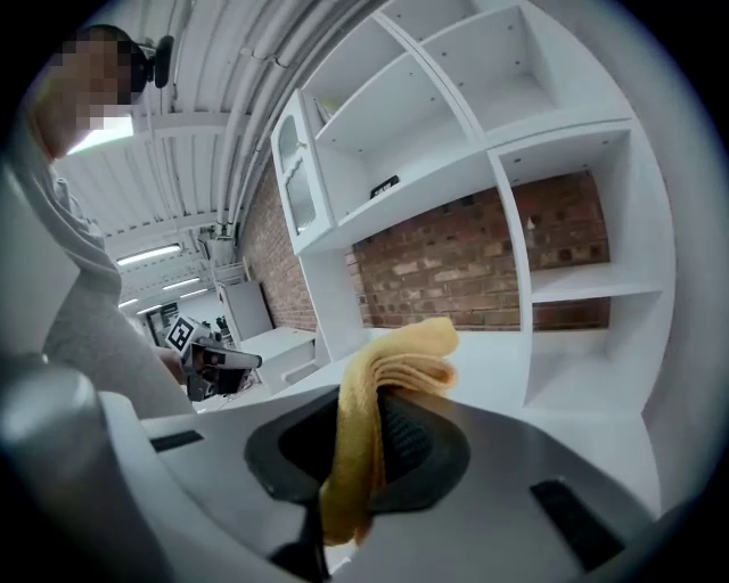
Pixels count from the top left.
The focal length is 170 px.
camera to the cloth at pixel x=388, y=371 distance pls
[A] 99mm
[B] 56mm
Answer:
A
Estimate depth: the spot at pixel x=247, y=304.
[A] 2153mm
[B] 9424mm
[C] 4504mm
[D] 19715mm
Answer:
A
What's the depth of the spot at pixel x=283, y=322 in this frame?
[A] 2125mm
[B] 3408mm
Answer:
A
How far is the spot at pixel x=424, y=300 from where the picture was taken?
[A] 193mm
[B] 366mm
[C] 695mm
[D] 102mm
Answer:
C
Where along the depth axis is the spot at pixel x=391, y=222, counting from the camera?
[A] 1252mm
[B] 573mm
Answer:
B
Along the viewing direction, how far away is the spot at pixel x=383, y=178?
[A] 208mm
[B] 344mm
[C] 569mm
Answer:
C
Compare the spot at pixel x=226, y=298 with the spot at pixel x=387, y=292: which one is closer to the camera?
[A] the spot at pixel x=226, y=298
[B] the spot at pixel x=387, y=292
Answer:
B
